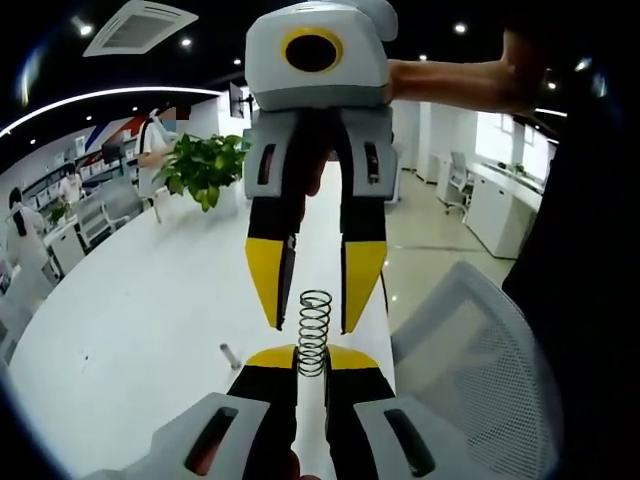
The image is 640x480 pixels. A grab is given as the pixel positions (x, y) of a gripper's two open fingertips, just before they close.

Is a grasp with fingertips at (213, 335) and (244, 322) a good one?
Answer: No

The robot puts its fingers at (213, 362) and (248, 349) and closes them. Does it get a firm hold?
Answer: Yes

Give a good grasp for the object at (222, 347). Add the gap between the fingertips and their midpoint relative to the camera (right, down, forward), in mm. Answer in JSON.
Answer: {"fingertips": [[217, 361], [244, 352]], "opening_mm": 42, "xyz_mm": [-117, 149, 251]}

